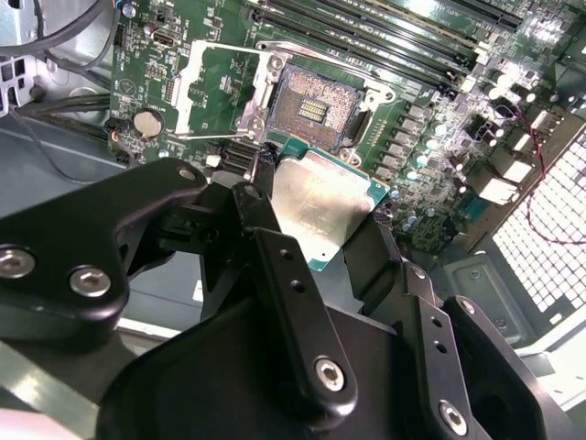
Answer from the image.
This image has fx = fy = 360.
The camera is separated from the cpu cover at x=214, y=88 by 26 cm.
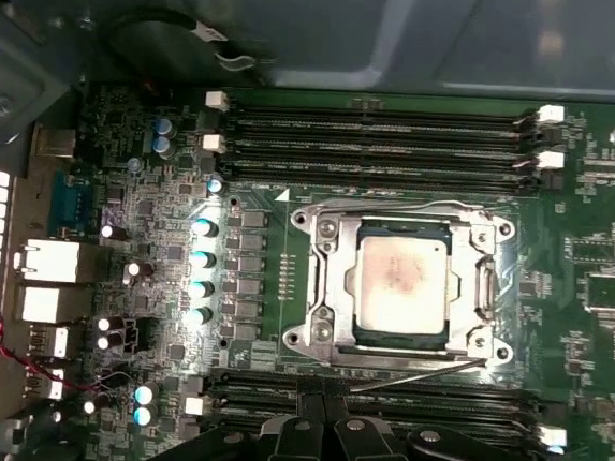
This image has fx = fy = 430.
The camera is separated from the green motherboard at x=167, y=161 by 20 cm.
